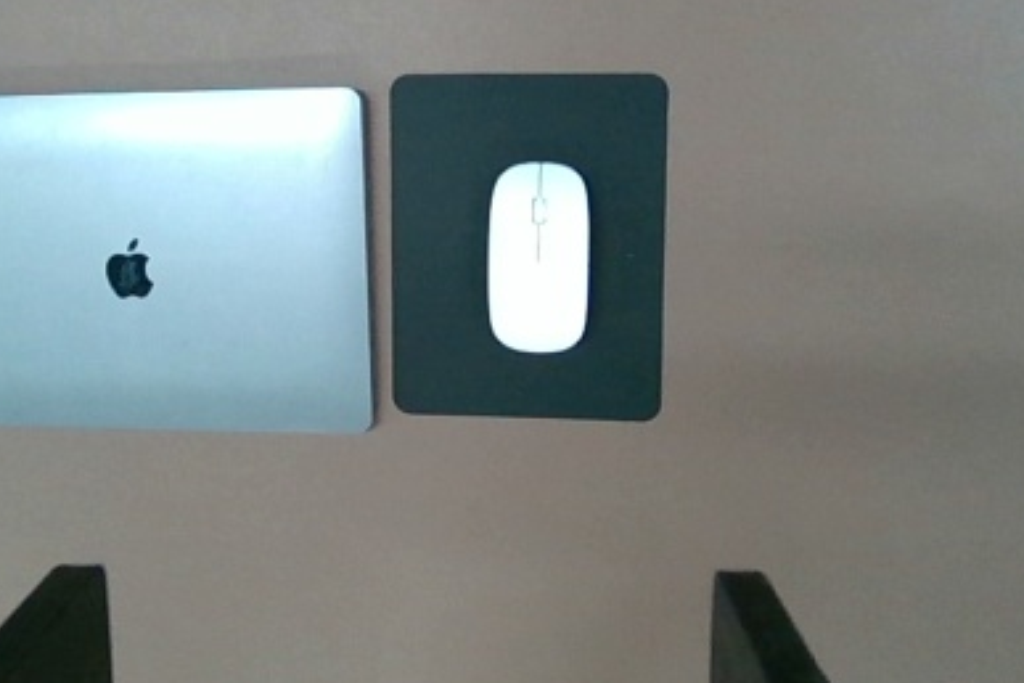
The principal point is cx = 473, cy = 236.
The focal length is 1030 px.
Prompt: In the camera's frame, with x right, y down, z forward, what is the (x, y, z) position of the white mouse in cm?
Response: (3.7, -1.8, 59.9)

Prompt: Could you estimate the x, y, z coordinates of the silver laptop relative to the camera? I'd like them in cm, and the axes are x right, y down, z forward.
Response: (-21.5, 1.3, 63.7)

